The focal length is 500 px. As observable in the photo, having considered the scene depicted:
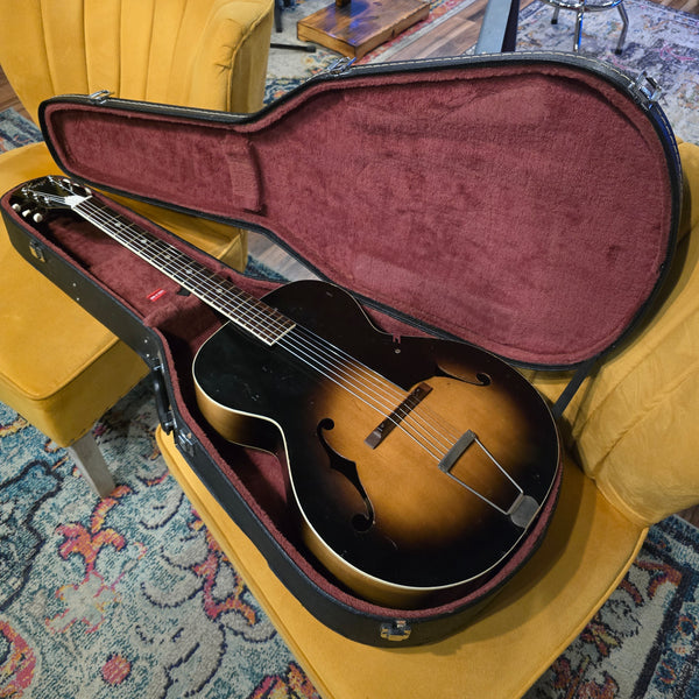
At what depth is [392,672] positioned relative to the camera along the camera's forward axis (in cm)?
64

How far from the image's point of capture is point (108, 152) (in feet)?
3.38

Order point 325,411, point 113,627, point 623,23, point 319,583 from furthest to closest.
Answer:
1. point 623,23
2. point 113,627
3. point 325,411
4. point 319,583

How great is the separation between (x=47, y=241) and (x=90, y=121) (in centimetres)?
27

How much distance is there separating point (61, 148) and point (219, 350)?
0.69 metres

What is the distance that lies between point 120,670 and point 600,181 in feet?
3.64

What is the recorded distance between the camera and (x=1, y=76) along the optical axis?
224cm

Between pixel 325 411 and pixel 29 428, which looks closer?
pixel 325 411

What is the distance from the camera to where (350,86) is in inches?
27.3

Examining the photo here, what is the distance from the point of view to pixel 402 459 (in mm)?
680

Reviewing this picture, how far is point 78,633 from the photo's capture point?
0.94m

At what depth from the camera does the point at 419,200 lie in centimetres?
75

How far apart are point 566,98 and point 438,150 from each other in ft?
0.57

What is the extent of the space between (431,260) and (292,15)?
93.6 inches

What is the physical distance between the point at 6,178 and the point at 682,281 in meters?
1.38

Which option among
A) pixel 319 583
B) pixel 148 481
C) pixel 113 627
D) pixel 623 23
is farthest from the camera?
pixel 623 23

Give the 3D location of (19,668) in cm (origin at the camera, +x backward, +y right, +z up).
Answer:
(-91, -60, -58)

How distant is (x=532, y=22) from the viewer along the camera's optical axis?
2494 millimetres

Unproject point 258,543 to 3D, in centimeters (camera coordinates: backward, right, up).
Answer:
(-71, -13, -28)

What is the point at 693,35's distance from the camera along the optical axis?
2420 mm

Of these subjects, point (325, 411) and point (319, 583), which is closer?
point (319, 583)

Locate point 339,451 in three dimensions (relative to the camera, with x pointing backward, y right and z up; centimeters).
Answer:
(-69, -1, -14)

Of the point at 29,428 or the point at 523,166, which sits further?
the point at 29,428
